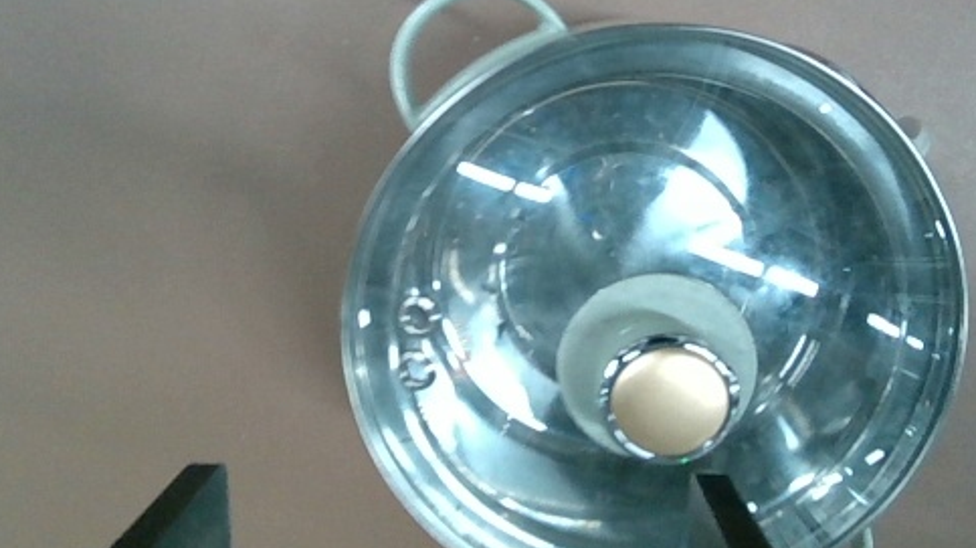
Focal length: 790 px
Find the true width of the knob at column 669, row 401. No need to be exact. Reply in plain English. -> The knob at column 669, row 401 is approximately 38mm in width.
